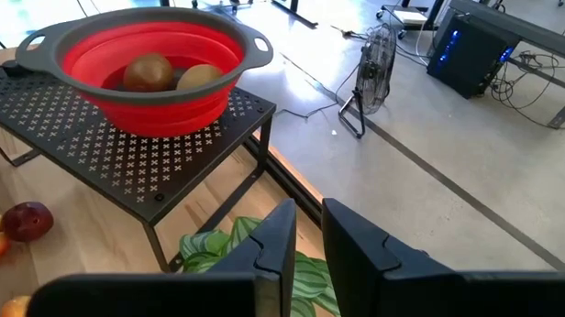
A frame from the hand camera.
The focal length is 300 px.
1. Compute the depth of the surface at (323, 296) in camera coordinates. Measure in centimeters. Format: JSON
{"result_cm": 24}
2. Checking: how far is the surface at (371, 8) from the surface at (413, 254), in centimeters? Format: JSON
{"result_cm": 415}
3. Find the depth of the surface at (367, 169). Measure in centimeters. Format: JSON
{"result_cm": 171}
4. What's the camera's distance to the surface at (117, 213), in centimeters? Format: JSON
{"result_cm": 41}
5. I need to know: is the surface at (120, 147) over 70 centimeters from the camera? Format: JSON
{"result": false}
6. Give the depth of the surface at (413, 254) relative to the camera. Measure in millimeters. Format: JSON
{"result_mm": 65}
